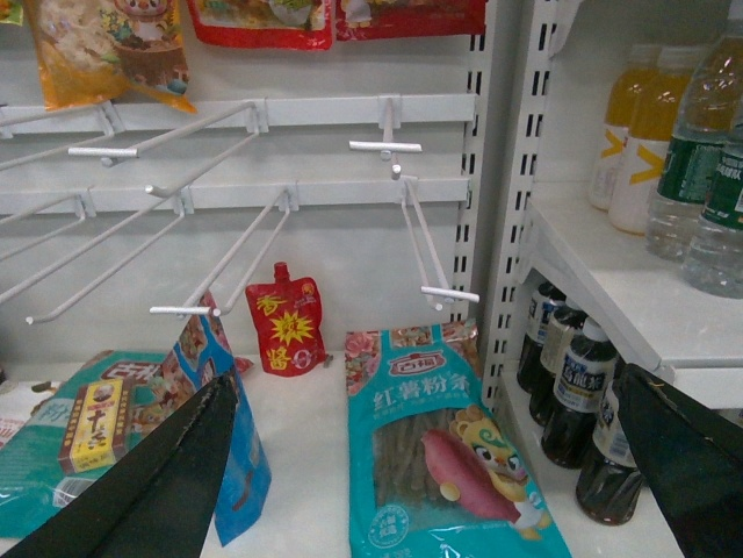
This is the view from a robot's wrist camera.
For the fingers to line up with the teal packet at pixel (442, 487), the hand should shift 5.3 centimeters to the right.
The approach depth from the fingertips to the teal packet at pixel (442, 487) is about 22.0 centimeters.
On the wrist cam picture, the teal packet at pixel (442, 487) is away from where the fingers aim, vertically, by 32.9 centimeters down.
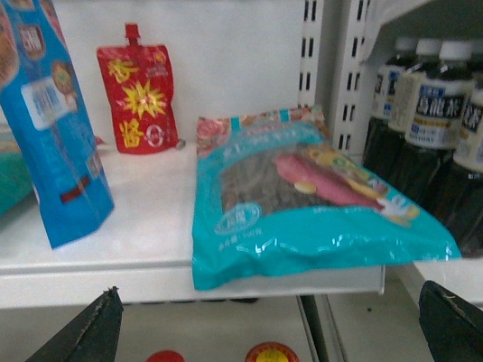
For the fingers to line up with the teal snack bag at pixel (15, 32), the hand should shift 16.7 centimeters to the left.
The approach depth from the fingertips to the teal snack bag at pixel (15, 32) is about 22.4 centimeters.
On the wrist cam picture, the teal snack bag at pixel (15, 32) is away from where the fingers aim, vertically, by 5.8 centimeters up.
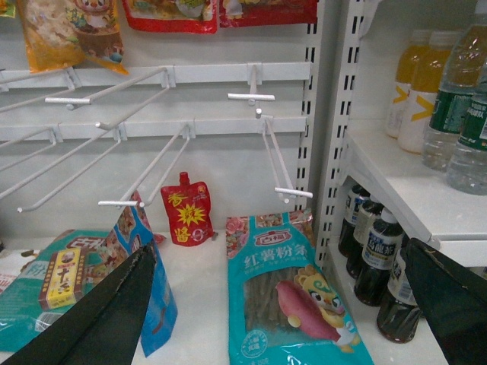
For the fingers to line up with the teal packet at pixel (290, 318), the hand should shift 5.4 centimeters to the right.
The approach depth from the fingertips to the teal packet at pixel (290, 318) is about 22.1 centimeters.
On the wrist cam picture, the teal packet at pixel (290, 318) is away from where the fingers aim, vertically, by 33.0 centimeters down.
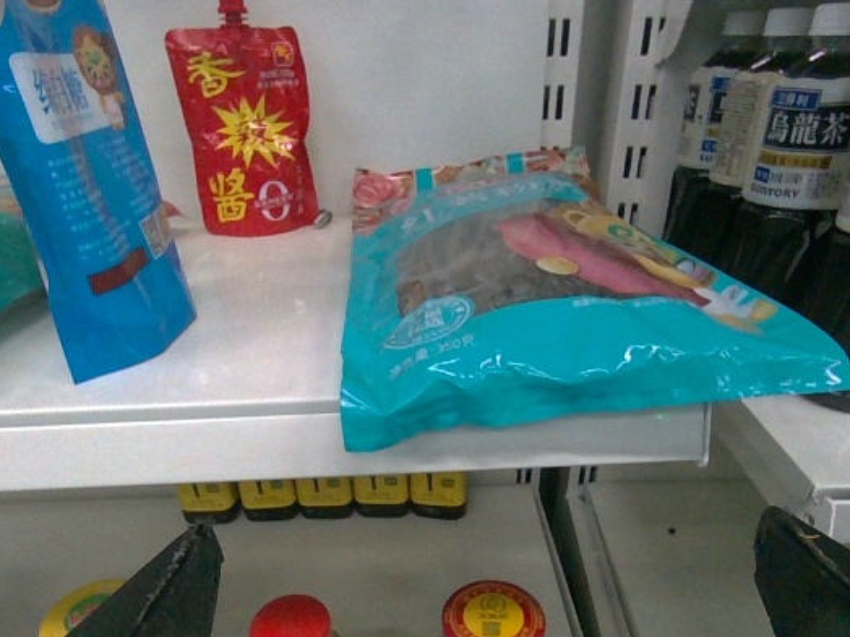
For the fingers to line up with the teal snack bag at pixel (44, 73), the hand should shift 16.1 centimeters to the left.
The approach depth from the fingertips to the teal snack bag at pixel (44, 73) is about 22.2 centimeters.
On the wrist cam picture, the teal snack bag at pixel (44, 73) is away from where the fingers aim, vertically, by 5.3 centimeters up.
